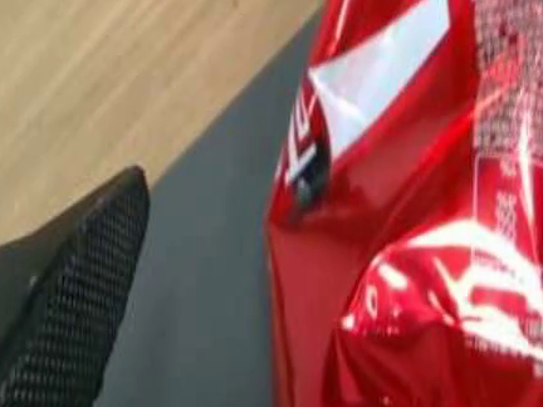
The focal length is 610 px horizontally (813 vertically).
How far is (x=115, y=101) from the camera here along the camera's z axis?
0.25 metres

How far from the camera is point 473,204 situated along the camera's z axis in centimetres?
11.9

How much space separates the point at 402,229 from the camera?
0.12 metres

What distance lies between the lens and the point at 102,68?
0.856 ft

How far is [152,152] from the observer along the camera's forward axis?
0.777 ft

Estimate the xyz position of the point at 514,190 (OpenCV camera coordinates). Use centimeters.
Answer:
(4.9, -0.2, 11.9)

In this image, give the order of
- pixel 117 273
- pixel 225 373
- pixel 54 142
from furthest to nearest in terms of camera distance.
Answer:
pixel 54 142, pixel 225 373, pixel 117 273

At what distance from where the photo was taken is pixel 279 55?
0.21m

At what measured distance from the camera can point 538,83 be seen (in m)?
0.12

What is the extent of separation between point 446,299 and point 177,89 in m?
0.14

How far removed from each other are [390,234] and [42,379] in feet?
0.22

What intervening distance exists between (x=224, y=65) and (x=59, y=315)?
0.473 ft

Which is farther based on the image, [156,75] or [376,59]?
[156,75]

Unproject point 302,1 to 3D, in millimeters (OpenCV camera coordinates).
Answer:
(12, -54, 215)

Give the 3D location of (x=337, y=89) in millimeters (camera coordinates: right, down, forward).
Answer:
(16, -20, 141)

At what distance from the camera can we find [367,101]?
5.37 inches

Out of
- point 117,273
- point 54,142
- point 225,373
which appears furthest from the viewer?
point 54,142

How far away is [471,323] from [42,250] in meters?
0.08

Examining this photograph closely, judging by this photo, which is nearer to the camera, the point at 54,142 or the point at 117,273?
the point at 117,273

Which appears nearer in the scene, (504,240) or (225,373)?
(504,240)

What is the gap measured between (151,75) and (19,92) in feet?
0.24

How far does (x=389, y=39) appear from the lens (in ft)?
0.44

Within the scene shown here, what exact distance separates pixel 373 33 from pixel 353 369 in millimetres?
56
